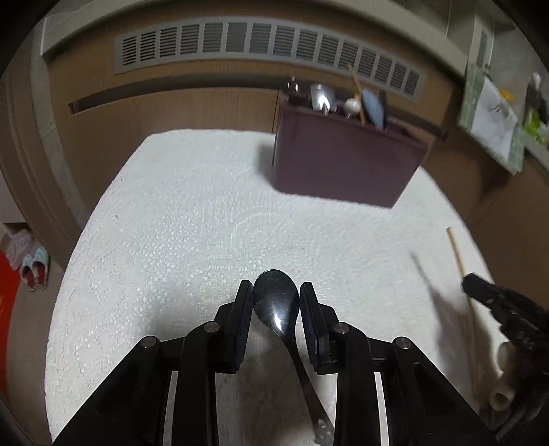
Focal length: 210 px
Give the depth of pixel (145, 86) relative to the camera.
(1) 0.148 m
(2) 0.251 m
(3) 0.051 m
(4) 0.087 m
(2) 0.251 m
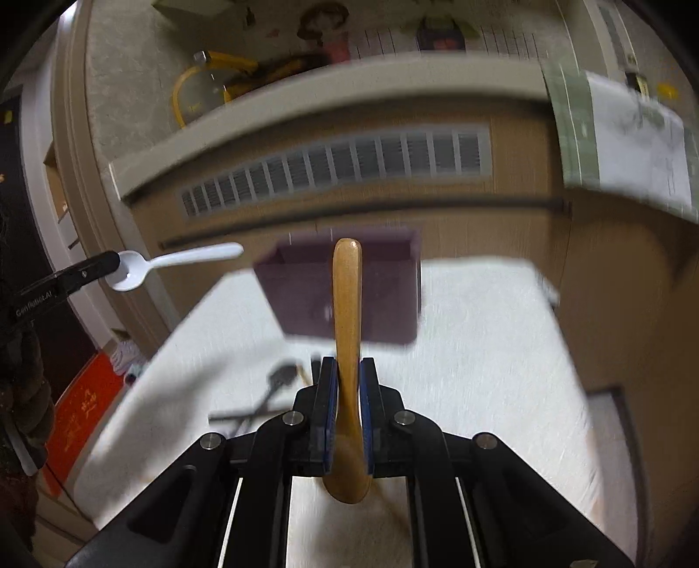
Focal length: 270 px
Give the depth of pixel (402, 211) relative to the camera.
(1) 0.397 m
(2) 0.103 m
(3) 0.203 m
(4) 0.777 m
(1) 0.397 m
